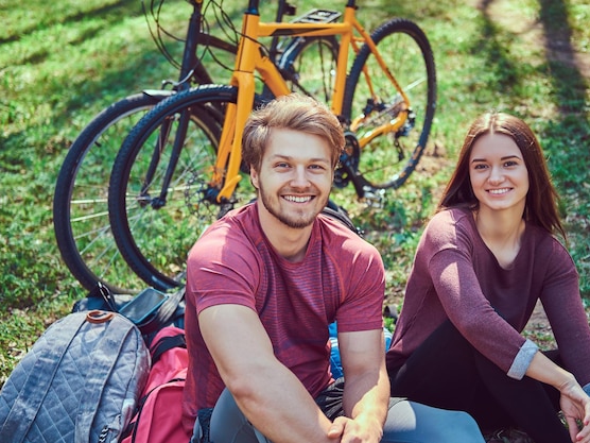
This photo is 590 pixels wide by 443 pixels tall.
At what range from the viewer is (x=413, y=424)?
2241 mm

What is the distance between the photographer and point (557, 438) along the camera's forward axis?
8.02 feet

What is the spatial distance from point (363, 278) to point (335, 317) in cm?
17

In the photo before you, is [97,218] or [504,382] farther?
[97,218]

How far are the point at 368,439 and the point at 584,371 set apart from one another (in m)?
0.94

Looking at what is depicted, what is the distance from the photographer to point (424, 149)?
5.36 m

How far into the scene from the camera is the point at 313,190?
236 centimetres

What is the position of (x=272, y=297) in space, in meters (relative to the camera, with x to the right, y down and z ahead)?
(-0.07, 0.25, 2.31)

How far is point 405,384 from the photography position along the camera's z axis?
8.56 feet

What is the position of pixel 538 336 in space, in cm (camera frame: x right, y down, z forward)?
(117, 55, 345)

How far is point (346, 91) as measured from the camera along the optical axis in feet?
14.4

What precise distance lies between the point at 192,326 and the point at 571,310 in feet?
4.54

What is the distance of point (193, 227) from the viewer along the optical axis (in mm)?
4315

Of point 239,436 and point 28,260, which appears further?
point 28,260

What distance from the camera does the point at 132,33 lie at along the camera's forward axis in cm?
798

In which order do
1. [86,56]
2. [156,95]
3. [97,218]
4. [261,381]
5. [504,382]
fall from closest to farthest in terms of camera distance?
1. [261,381]
2. [504,382]
3. [156,95]
4. [97,218]
5. [86,56]

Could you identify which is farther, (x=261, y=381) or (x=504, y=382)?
(x=504, y=382)

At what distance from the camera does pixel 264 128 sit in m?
2.42

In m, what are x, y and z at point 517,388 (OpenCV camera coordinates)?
(0.75, 0.57, 2.43)

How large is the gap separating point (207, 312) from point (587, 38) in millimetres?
6039

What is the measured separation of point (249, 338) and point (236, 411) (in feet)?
0.75

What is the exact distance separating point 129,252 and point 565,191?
2.83 meters

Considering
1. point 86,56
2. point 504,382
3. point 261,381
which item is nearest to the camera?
point 261,381
